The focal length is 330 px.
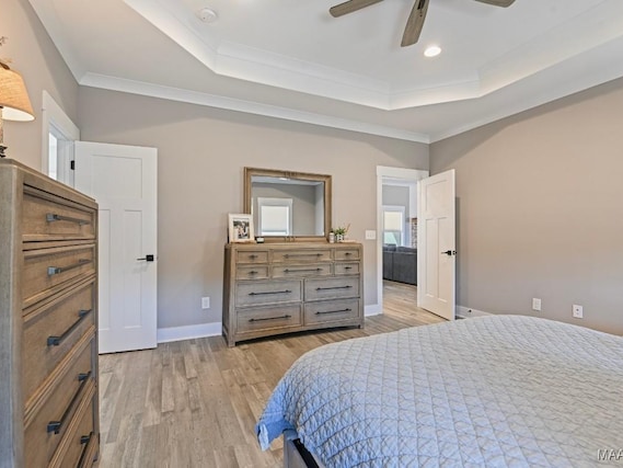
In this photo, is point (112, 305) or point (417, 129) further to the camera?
point (417, 129)

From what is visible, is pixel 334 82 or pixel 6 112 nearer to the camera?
pixel 6 112

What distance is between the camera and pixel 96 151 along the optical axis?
3.02m

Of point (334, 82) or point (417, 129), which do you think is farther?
point (417, 129)

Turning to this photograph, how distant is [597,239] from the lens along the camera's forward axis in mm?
2952

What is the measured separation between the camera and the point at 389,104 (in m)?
3.89

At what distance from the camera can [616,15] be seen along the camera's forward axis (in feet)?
7.83

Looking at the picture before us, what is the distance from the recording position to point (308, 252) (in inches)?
140

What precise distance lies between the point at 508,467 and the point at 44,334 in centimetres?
120

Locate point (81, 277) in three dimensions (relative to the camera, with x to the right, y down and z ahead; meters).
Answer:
(-0.90, 0.17, 1.29)

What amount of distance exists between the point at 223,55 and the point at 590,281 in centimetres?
402

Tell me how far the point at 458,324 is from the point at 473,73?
120 inches

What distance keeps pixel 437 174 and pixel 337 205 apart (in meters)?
1.49

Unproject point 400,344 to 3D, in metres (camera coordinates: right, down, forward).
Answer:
(0.37, 0.45, 1.33)

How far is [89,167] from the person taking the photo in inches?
118

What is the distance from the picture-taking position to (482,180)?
4.06 meters

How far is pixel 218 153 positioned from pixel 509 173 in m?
3.33

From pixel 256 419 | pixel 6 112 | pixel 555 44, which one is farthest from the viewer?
pixel 555 44

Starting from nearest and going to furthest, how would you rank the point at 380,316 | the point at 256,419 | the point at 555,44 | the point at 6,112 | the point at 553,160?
the point at 6,112 < the point at 256,419 < the point at 555,44 < the point at 553,160 < the point at 380,316

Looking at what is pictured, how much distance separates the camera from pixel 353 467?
841mm

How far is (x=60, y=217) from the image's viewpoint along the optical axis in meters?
1.04

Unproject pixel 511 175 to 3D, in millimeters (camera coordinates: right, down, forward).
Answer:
(2314, -670, 3708)

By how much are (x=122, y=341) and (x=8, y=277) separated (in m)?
2.80
